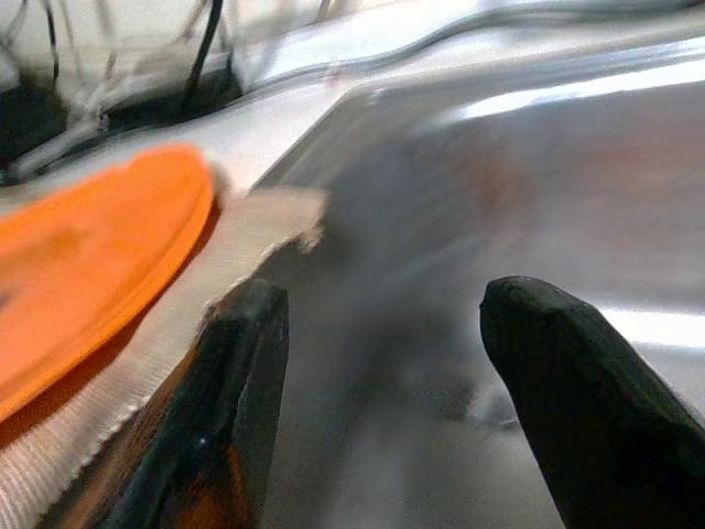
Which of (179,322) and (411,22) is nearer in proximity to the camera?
(179,322)

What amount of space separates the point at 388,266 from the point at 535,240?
100mm

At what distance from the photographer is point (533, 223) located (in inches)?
10.90

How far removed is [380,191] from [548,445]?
195mm

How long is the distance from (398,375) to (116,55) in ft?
1.490

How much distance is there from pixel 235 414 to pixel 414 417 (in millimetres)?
257

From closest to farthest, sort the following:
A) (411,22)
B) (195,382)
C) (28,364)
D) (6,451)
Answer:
(195,382)
(6,451)
(28,364)
(411,22)

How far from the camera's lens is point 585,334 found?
0.227ft

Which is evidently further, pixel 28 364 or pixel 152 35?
pixel 152 35

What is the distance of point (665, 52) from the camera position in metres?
0.239

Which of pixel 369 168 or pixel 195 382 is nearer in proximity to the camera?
pixel 195 382

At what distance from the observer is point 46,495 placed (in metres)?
0.100

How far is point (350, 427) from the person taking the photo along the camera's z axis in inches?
10.61

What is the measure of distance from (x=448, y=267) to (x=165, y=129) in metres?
0.295

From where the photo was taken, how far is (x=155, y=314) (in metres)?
0.142

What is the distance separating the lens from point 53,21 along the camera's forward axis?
491 mm

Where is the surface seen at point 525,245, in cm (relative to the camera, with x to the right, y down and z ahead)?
(11.6, -0.8, 28.8)

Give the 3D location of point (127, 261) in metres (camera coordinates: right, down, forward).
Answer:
(-0.093, 0.002, 0.184)

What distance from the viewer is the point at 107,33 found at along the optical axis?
470 millimetres

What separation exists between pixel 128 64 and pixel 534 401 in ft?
1.766

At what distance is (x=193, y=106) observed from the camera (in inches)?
15.92

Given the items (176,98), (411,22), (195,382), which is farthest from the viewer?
(176,98)

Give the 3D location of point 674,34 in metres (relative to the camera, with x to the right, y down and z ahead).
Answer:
(0.191, -0.130, 0.256)
